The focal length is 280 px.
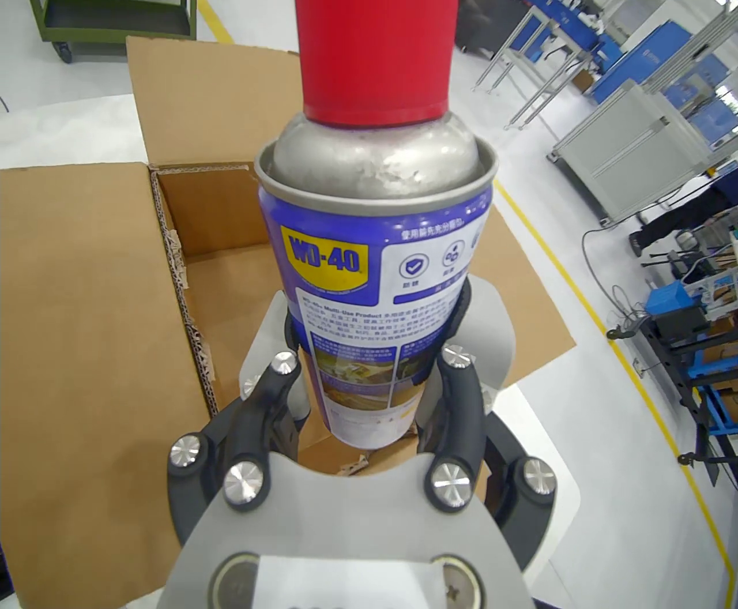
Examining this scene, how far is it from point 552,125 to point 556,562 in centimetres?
429.8

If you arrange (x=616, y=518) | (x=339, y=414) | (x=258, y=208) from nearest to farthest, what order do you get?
(x=339, y=414), (x=258, y=208), (x=616, y=518)

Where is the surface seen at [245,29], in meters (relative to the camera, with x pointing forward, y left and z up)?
(1.693, 0.737, 1.739)

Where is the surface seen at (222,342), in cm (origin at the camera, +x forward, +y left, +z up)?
(34.5, 17.2, -6.2)

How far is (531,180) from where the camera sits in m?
2.430

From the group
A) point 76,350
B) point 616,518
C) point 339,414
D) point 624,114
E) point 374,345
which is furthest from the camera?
point 624,114

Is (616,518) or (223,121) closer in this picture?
(223,121)

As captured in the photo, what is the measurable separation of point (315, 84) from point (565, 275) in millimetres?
2436

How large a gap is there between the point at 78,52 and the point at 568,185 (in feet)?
12.778

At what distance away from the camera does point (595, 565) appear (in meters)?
1.052

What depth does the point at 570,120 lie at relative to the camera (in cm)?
359.2

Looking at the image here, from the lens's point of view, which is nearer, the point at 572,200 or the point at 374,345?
the point at 374,345

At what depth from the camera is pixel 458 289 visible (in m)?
0.088

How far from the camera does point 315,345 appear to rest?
9.6cm

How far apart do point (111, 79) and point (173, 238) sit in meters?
1.562

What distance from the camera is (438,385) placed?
0.279 feet

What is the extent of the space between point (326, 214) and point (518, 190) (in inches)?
106.07

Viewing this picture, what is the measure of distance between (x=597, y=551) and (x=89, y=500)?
75.22 inches

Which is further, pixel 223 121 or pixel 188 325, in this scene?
pixel 223 121

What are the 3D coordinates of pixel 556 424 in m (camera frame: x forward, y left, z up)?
(1.306, -1.000, -0.660)

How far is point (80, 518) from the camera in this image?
133 mm

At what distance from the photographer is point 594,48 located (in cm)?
210.4

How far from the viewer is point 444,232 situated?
0.066 m
